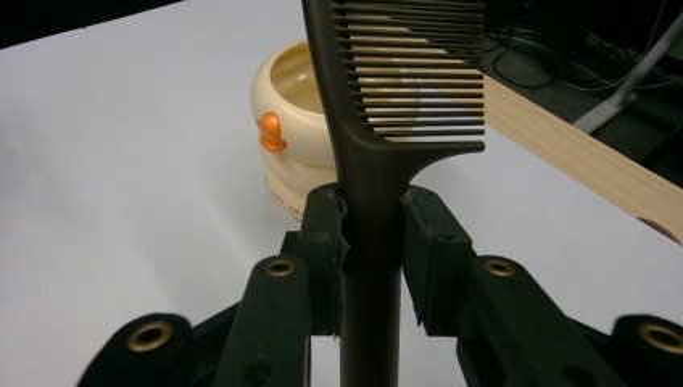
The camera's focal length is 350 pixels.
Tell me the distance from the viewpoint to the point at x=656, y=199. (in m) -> 0.31 m
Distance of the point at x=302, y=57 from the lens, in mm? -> 233 mm
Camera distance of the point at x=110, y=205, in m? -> 0.26 m
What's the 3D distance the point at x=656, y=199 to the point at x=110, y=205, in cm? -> 46 cm
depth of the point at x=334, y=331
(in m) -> 0.08 m
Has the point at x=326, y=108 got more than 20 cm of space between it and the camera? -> No
